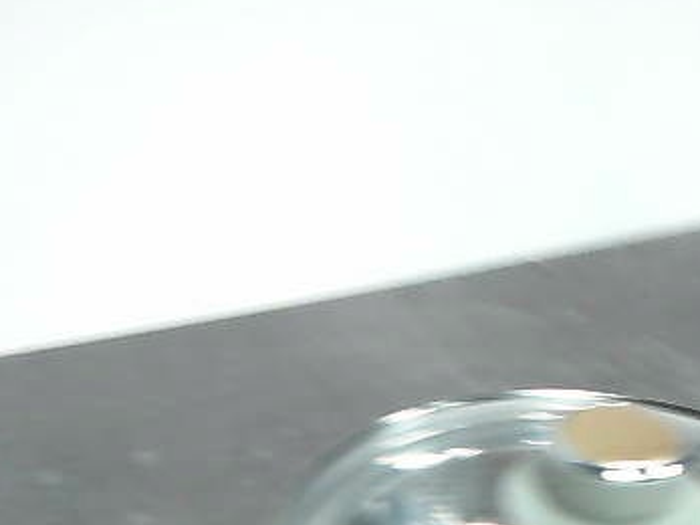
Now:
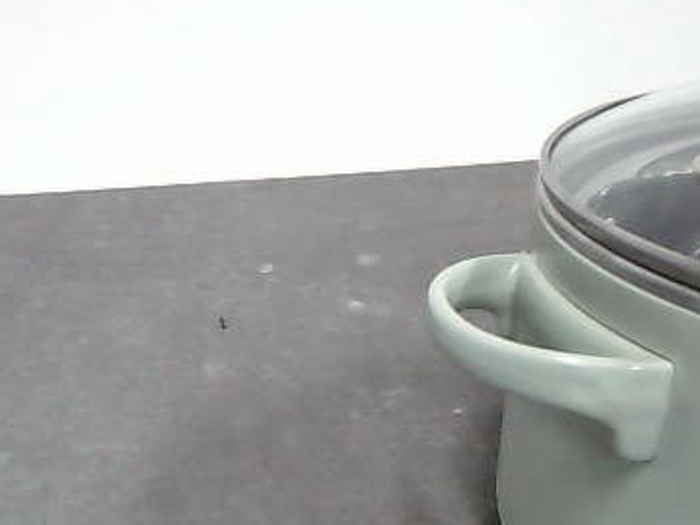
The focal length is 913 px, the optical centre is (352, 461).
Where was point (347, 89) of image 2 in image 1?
[109, 267]
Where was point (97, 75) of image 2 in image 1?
out of view
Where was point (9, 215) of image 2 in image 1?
out of view
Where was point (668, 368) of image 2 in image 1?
out of view
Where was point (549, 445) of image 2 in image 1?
out of view
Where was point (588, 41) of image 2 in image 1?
[328, 207]
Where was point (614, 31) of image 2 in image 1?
[350, 197]
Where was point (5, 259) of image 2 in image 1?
out of view
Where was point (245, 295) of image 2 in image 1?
[29, 522]
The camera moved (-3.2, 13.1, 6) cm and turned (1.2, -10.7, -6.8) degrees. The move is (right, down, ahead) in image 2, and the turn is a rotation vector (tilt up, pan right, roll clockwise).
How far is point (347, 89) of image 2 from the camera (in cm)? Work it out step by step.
Same point in image 1: (109, 267)
Lens distortion: small
With the camera's turn undone = (109, 267) rotated by (-1.2, 10.7, 6.8) degrees = (308, 276)
Disparity in y = 276 − 89 = 187 px
Pixels from centre = 276 − 461 = -185 px
Depth = (focal length × move down − pixels from centre × move ahead) / disparity = (913 × 13.1 − (-185) × 6) / 187 = (11960.3 − (-1110)) / 187 = 13070.3 / 187 = 69.9 cm
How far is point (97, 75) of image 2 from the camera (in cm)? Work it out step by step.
Same point in image 1: out of view, so can't triangulate
Depth by eye ≈ 68.5 cm
